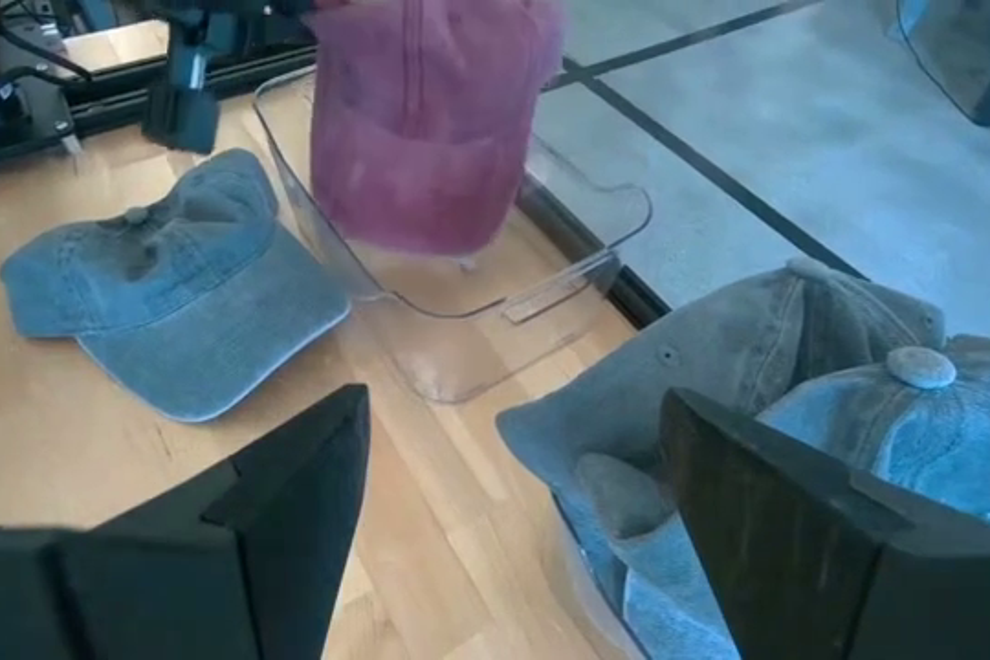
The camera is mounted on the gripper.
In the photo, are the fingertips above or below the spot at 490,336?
In the photo, the fingertips are below the spot at 490,336.
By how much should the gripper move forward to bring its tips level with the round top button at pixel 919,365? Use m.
Approximately 0.062 m.
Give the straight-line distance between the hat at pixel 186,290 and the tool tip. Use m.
0.331 m, roughly.
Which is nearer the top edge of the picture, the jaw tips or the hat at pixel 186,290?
The hat at pixel 186,290 is closer to the top edge than the jaw tips.
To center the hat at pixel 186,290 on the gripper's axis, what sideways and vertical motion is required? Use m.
Aligning the claw with the hat at pixel 186,290 in the tool frame takes 0.186 m to the left and 0.055 m down.
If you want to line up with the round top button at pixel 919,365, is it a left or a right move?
For the round top button at pixel 919,365, it's right.
